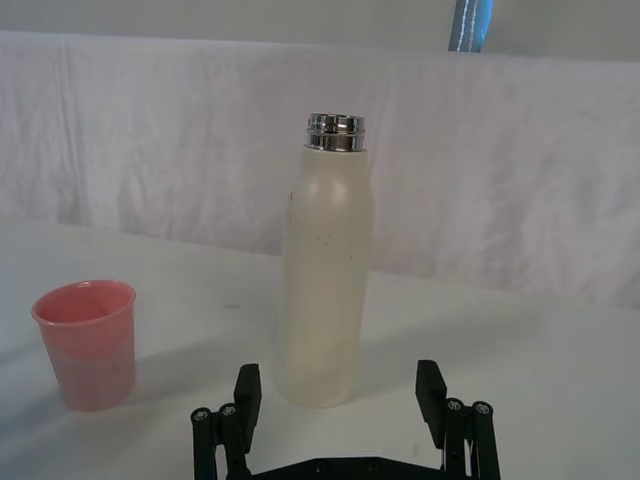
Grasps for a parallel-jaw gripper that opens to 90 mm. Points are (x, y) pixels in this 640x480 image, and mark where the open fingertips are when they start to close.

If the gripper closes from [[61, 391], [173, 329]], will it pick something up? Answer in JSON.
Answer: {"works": false, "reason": "slips"}

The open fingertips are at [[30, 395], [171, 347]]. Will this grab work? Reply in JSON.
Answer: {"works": false, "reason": "slips"}

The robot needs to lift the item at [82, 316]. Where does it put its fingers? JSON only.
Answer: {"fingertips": [[22, 348], [153, 318]]}

